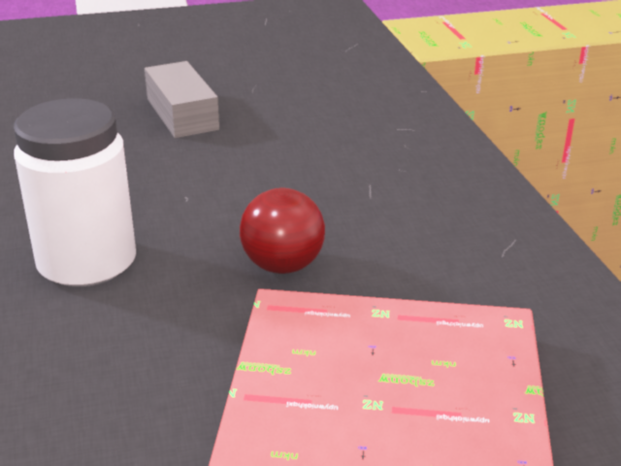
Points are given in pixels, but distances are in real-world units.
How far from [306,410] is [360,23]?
2.087ft

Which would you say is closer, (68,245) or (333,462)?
(333,462)

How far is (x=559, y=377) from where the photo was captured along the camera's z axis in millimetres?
527

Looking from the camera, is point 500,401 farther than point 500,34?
No

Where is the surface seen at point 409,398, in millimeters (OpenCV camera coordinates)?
(52, 87, 480)

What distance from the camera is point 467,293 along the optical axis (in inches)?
23.41

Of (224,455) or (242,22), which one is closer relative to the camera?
(224,455)

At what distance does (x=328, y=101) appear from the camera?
0.843 meters

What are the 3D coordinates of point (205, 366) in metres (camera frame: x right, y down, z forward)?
(-0.062, 0.078, 0.534)

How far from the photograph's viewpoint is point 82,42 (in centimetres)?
96.6

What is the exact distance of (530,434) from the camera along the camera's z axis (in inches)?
18.03

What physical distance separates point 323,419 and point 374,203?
0.257 meters

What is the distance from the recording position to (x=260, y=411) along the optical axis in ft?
1.546

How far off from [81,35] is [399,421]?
0.670 m

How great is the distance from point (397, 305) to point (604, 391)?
0.127 m

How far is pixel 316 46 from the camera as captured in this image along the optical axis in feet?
3.146

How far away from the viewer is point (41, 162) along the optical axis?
21.61 inches
